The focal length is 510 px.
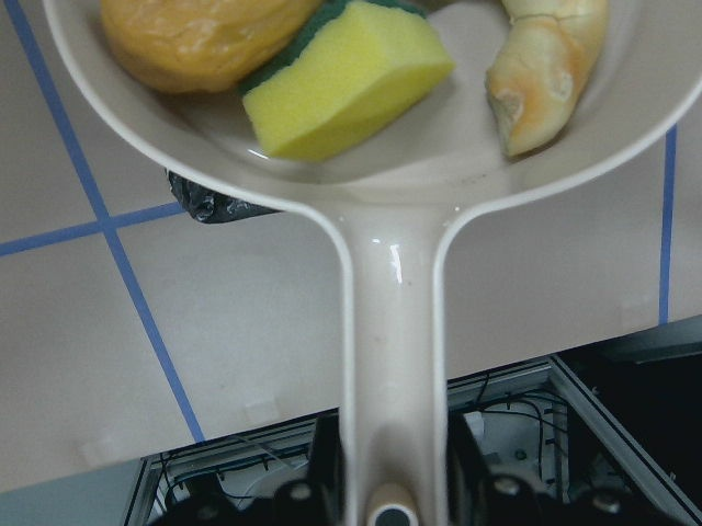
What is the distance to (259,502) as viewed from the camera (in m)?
0.11

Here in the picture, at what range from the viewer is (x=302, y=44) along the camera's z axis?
0.19 metres

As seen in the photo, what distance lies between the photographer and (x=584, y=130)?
0.19 m

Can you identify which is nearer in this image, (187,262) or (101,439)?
(187,262)

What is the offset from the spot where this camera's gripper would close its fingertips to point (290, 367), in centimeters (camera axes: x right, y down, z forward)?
(-7.0, 3.7, 30.9)

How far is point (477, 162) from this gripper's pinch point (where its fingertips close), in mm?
115

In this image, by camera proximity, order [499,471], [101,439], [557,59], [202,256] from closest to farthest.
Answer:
[499,471] < [557,59] < [202,256] < [101,439]

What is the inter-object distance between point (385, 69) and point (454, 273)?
0.964 feet

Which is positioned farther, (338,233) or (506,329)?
(506,329)

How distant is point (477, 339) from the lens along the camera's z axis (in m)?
0.48

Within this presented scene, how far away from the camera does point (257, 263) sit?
42.8 cm

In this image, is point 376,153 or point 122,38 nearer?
point 122,38

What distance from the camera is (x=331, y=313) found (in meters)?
0.46

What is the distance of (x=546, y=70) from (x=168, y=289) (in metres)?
0.34

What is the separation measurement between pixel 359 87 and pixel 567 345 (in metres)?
0.40

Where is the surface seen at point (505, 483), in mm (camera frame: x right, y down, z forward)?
(34, 49, 114)

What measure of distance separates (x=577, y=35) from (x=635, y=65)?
0.02m

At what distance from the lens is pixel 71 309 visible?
423 mm

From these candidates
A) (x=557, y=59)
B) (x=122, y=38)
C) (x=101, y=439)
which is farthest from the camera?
(x=101, y=439)

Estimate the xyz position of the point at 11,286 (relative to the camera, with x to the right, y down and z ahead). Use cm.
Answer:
(-27.5, 1.8, 40.9)

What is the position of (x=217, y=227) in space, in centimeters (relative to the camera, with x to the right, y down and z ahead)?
(-10.9, -3.0, 41.3)

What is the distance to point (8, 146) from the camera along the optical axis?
0.37 meters

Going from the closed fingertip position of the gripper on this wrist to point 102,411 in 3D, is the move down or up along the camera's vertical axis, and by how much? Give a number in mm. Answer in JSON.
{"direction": "down", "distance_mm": 76}

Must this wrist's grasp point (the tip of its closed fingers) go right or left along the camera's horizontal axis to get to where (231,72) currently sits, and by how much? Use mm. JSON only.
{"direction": "left", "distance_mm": 58}

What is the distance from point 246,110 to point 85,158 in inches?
9.24

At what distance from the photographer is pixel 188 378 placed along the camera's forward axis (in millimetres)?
461

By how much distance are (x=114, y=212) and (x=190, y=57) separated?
255 millimetres
